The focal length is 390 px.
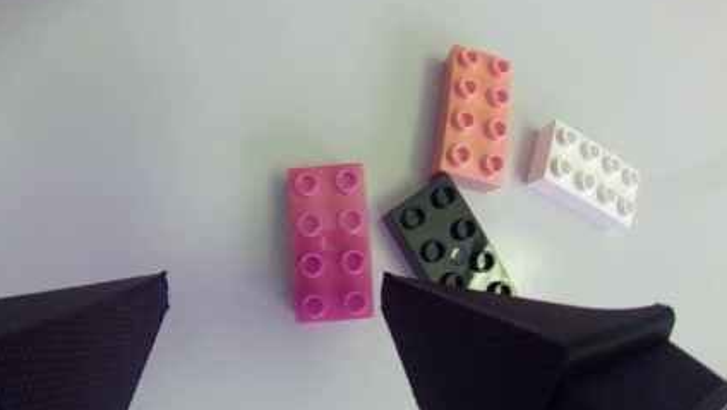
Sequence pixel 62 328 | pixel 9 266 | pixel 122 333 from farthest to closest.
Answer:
pixel 9 266 > pixel 122 333 > pixel 62 328

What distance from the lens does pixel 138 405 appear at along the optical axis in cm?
15.1

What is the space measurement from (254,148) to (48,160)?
12.0 cm

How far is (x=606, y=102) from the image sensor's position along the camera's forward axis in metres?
0.20

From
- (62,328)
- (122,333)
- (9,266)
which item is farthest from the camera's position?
(9,266)

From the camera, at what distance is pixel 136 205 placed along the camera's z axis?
165 mm

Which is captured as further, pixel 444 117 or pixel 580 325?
pixel 444 117

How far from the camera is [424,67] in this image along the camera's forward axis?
189 mm

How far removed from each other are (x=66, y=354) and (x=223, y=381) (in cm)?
11.7

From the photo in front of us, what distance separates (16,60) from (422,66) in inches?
10.07

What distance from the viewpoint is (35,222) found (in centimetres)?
15.6

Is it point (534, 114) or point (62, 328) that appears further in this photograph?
point (534, 114)

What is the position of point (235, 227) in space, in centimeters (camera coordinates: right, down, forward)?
(-5.7, 1.0, 16.9)

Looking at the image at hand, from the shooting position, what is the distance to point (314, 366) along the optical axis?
0.16m

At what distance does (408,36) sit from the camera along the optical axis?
19.0 cm

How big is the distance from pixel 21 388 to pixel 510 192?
19.5 centimetres

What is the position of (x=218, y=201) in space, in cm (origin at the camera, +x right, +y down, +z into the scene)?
(-6.6, -0.1, 16.9)

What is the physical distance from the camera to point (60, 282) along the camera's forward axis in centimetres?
15.4

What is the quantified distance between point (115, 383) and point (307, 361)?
100 mm

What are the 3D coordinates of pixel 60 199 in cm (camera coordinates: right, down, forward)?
(-15.6, -0.1, 16.0)

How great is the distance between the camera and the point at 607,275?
18.5 centimetres

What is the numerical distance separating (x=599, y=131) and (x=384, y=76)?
0.13m
